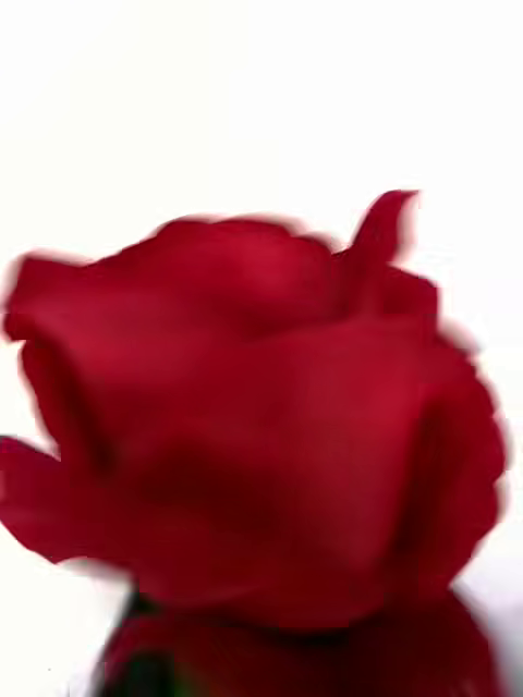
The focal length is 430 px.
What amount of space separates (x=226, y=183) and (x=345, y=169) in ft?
0.103

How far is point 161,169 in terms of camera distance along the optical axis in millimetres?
108

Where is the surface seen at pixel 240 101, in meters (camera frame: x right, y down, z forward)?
(-0.005, -0.064, 0.109)

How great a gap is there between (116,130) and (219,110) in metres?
0.027

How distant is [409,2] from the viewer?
0.366ft

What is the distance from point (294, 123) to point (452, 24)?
51 millimetres

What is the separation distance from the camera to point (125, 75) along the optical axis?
0.108 m

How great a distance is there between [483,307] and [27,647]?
146 millimetres

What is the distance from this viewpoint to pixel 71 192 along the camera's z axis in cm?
10.9

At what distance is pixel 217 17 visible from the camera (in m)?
0.109

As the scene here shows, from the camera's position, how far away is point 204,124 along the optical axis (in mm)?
109

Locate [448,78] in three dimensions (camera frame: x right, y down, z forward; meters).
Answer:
(0.050, -0.072, 0.112)

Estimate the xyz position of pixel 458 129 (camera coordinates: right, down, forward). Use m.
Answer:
(0.053, -0.059, 0.112)

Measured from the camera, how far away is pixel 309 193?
0.361 feet

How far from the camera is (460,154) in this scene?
4.43 inches

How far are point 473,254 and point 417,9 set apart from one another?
67 millimetres

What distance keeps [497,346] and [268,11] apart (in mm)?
107

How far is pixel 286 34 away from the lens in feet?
0.360
